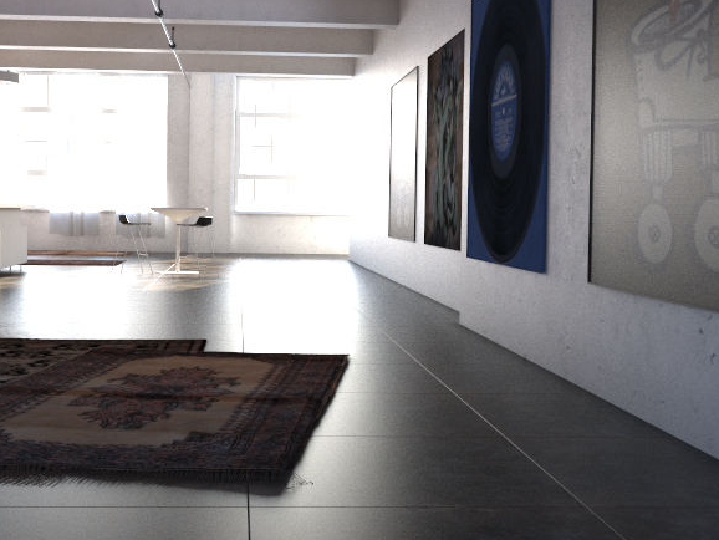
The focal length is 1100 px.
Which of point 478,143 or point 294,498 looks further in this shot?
point 478,143

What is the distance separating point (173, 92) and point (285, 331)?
15238 millimetres

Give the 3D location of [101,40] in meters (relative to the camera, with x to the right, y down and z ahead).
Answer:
(-4.11, -3.65, 17.19)

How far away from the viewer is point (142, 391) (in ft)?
18.1

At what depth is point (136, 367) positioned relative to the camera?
6.28 meters

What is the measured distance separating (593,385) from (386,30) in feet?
36.0

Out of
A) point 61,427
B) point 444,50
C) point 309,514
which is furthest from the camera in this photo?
point 444,50

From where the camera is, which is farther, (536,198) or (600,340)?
(536,198)

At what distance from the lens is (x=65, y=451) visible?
4.18 m

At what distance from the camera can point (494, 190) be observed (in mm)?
8200

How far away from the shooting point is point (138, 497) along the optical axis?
3.63 meters

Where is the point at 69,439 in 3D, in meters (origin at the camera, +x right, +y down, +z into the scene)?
(-1.15, 0.67, 4.34)

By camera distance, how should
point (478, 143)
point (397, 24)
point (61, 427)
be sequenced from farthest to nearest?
point (397, 24) > point (478, 143) > point (61, 427)

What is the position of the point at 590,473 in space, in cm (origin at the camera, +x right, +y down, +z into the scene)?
(85, 75, 415)

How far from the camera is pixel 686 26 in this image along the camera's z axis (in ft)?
15.5

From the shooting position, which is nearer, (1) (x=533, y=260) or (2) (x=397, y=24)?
(1) (x=533, y=260)

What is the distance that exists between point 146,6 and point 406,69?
3.58m

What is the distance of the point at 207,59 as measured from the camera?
2020 centimetres

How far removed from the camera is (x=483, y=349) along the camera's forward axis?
7.79 m

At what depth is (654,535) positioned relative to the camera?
3379 millimetres

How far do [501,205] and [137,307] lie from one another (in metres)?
3.97

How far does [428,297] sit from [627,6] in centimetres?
699

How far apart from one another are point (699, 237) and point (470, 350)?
3.25 m
